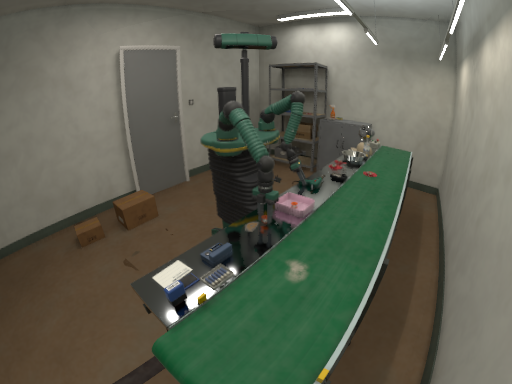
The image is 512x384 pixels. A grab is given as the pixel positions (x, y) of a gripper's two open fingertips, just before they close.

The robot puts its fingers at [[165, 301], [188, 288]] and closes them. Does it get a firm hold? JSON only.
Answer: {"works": true}

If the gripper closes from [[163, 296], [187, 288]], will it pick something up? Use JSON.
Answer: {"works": true}

